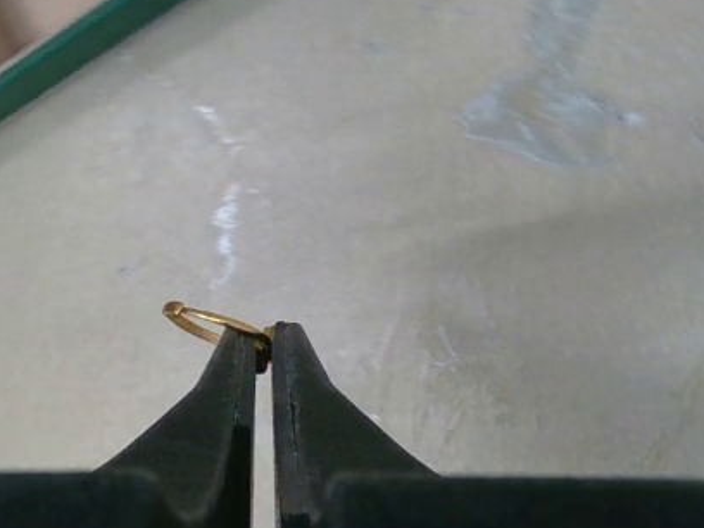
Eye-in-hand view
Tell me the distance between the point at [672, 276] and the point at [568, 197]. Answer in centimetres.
About 2.8 centimetres
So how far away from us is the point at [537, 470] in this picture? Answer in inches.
About 7.5 inches
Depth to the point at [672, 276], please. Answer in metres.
About 0.172 metres
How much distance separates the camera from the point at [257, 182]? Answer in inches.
About 7.5 inches
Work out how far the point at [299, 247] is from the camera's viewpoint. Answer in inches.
About 7.6 inches
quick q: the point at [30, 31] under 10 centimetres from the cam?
No
